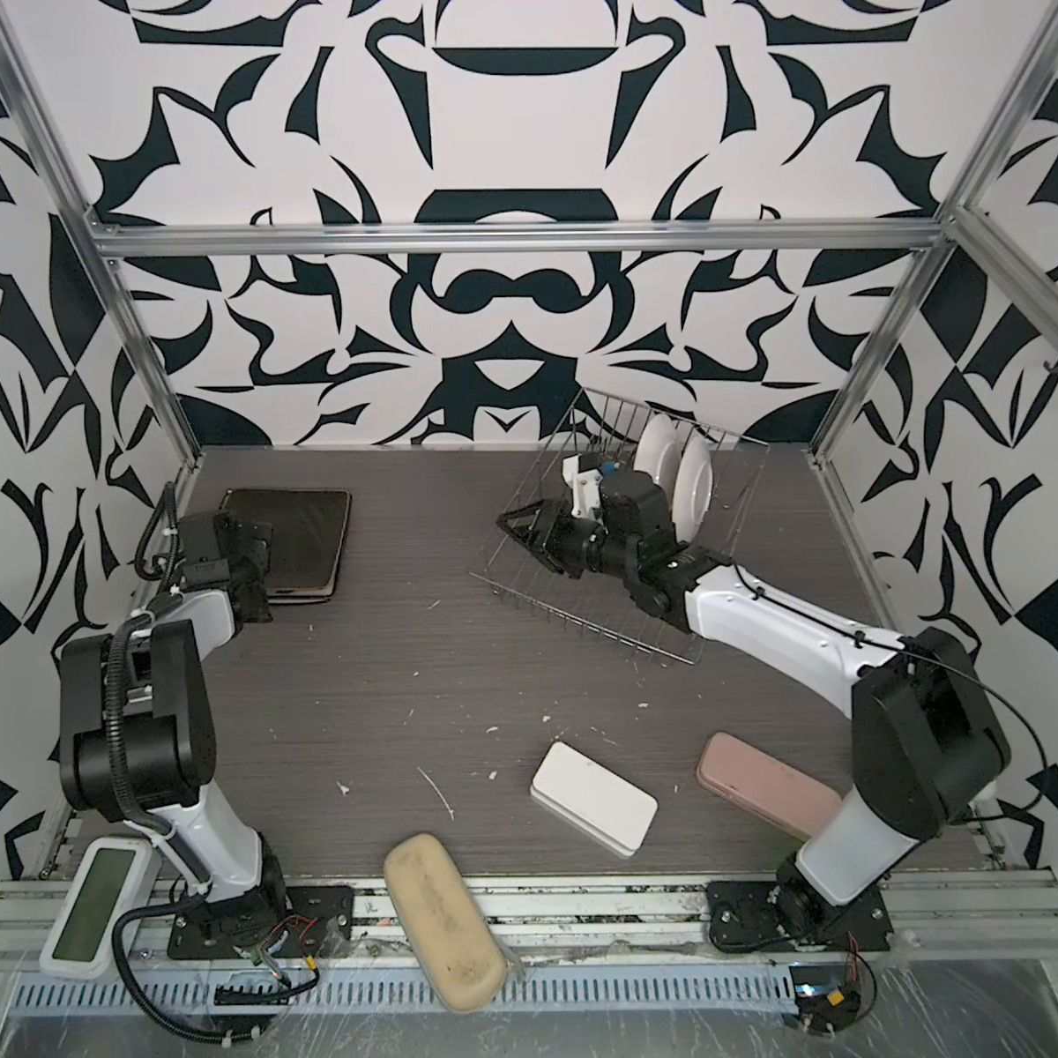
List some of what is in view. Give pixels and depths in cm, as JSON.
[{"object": "white rectangular case", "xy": [605, 808], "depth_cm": 79.2}, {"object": "beige oblong case", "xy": [456, 941], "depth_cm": 70.7}, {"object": "small circuit board", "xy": [828, 996], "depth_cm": 71.3}, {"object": "slotted cable duct", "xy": [754, 983], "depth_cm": 71.9}]
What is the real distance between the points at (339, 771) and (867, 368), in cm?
105.0
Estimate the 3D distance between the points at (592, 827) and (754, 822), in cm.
21.2
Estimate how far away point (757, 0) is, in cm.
76.4
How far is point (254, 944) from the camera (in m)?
0.69
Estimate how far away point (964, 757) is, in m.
0.48
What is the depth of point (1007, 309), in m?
0.86
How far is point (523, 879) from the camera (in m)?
0.79
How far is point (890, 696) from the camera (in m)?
0.46
